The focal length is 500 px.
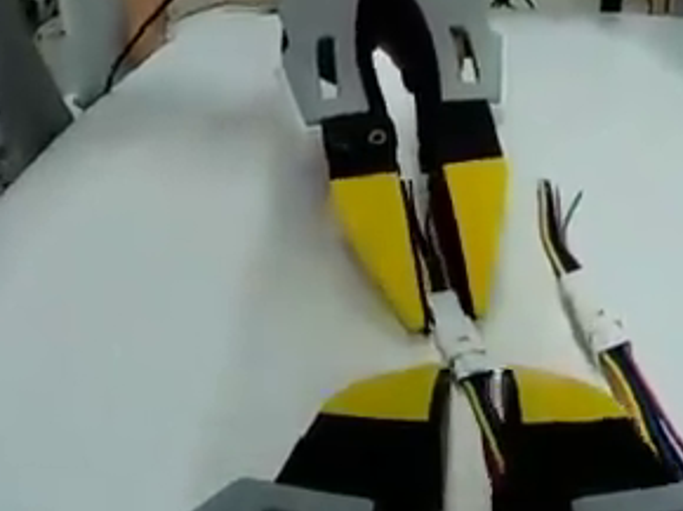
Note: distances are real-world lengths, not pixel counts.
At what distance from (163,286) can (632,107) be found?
28.1cm

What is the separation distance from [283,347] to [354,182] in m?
0.05

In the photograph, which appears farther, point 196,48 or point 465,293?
point 196,48

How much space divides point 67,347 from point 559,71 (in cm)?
34.6

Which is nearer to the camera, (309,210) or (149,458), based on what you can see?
(149,458)

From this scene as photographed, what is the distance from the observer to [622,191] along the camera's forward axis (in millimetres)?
192

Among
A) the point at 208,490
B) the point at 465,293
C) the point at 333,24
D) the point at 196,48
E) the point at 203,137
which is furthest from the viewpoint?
the point at 196,48

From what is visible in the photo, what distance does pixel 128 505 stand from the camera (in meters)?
0.11

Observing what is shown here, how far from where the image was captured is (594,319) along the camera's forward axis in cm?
12.9

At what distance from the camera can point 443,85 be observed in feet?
0.51

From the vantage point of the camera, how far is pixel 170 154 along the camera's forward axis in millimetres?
255

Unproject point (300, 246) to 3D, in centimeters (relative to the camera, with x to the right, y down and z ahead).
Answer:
(-1.5, -0.3, 18.7)

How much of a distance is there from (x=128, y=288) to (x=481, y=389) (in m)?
0.13

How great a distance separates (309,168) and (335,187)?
0.09 meters

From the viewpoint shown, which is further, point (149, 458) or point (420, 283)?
point (420, 283)

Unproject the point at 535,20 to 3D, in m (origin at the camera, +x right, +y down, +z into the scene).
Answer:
(0.203, -0.251, 0.460)

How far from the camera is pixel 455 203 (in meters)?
0.14

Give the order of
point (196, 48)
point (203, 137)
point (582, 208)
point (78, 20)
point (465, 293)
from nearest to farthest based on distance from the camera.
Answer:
1. point (465, 293)
2. point (582, 208)
3. point (203, 137)
4. point (196, 48)
5. point (78, 20)

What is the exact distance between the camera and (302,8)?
16.8 centimetres

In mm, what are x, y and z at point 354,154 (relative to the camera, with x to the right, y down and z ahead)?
(4, -31, 150)

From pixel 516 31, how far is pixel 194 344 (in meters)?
0.42

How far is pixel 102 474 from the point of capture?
11.5cm

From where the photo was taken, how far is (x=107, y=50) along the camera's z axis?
0.87 meters
